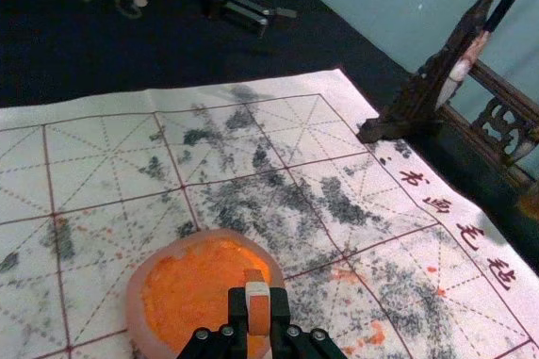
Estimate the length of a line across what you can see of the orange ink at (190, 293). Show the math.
True size ≈ 8.1 cm
Endpoints: (150, 329), (242, 247)
Apparent size = √((242 - 150)² + (329 - 247)²) = 123 px
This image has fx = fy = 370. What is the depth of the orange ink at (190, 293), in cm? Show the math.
Distance = focal length · true size / apparent size = 370 · 8.1 / 123 = 24.4 cm
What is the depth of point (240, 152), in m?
0.35
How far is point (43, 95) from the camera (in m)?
0.36
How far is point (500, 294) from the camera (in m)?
0.28
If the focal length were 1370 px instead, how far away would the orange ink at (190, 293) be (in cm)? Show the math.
Distance = focal length · true size / apparent size = 1370 · 8.1 / 123 = 90.2 cm
